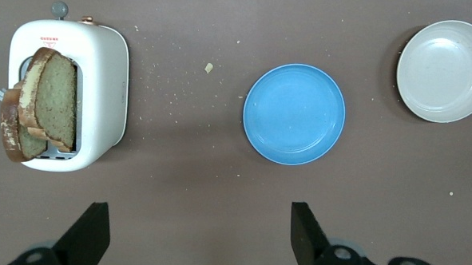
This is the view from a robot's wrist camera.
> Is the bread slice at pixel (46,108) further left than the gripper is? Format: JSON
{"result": true}
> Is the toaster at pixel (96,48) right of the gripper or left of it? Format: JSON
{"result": "left"}
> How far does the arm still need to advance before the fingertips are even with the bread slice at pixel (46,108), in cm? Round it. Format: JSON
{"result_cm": 21}
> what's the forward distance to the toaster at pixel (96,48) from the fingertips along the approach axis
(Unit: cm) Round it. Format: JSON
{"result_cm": 29}
